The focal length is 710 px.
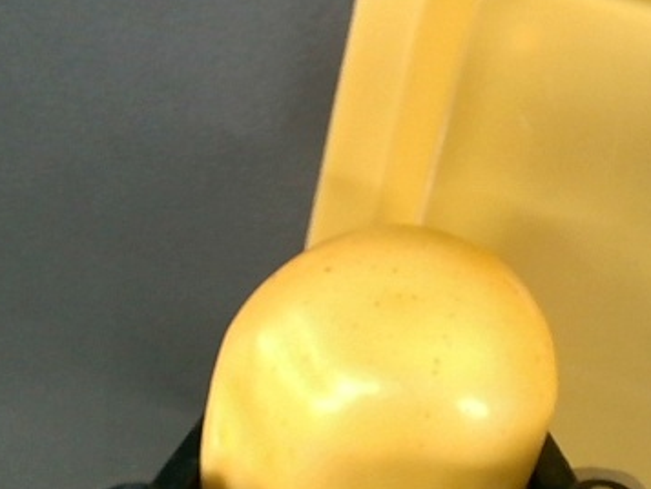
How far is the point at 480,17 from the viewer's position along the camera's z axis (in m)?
0.16

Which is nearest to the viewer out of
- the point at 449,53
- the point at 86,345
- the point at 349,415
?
the point at 349,415

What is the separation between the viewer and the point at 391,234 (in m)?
0.13

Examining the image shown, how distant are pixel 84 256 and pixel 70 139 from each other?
3.6cm

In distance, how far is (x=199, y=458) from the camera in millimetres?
139

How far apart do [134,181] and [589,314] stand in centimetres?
13.3

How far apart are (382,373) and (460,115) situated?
0.277 feet

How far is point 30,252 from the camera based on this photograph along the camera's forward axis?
0.741 feet

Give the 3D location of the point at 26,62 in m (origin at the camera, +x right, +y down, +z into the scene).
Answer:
(-0.080, -0.050, 0.200)

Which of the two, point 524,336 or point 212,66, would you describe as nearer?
point 524,336

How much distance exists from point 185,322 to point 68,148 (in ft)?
0.20

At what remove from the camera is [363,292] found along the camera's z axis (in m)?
0.12

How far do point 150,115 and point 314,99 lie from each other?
0.05 meters

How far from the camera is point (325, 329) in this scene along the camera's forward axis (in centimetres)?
11.8

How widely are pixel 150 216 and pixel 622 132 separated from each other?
5.23 inches

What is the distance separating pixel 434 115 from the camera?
0.566ft

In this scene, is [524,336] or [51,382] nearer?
[524,336]

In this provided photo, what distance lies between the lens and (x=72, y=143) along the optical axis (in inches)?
8.16

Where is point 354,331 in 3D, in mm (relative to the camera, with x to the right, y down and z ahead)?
(5, 14, 117)

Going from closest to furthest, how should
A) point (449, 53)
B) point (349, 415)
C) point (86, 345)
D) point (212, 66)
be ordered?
point (349, 415), point (449, 53), point (212, 66), point (86, 345)

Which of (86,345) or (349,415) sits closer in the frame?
(349,415)

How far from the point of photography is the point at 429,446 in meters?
0.11

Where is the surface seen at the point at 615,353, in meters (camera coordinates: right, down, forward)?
(0.081, 0.031, 0.192)
